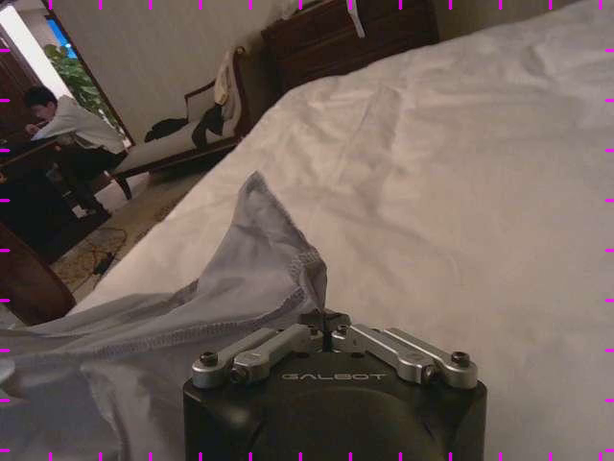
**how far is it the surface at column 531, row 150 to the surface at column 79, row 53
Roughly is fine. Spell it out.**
four hundred sixty-five centimetres

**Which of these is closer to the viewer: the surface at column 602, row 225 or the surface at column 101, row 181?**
the surface at column 602, row 225

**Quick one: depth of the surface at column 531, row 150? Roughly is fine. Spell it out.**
forty-seven centimetres

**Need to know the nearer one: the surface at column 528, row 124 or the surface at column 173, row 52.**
the surface at column 528, row 124

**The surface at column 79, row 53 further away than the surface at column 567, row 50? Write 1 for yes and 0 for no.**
1

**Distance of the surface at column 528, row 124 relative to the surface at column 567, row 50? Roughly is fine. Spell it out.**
thirty-six centimetres

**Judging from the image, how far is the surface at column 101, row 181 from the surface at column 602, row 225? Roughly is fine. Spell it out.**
four hundred sixty-nine centimetres

